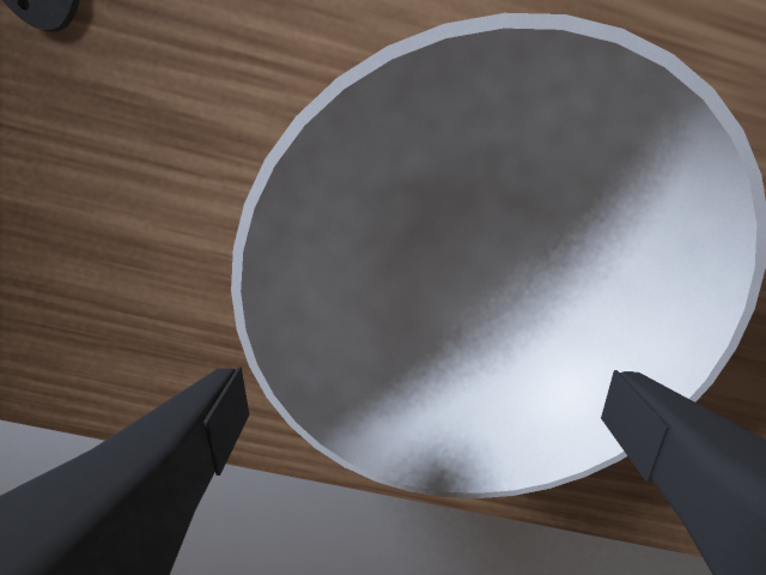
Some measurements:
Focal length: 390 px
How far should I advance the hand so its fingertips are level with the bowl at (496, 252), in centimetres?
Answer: Approx. 7.1 cm
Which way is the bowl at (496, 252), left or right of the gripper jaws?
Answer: Right
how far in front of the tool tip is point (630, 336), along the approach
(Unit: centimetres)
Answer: Approx. 4.6 cm
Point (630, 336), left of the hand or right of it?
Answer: Right
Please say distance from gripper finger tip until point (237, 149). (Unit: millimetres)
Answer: Approx. 120 mm
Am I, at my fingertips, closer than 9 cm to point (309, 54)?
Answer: No
